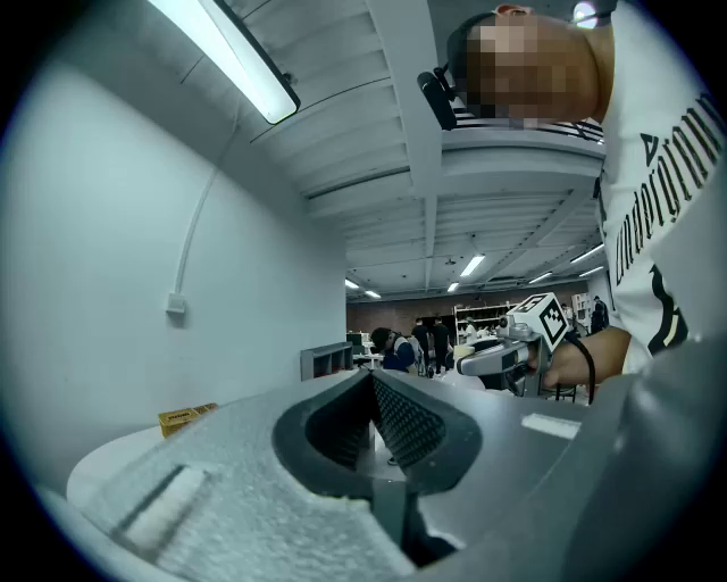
<question>I need to know which of the surface at (428,399) and the surface at (474,225) is farther from the camera. Reply in plain English.</question>
<answer>Looks like the surface at (474,225).</answer>
<question>What's the distance to the surface at (231,316) from the camera position? Reply in plain English.</question>
<answer>Maybe 0.89 metres.</answer>
<question>The surface at (347,358) and the surface at (402,323): which one is nearer to the camera? Reply in plain English.</question>
<answer>It looks like the surface at (347,358) is nearer.</answer>
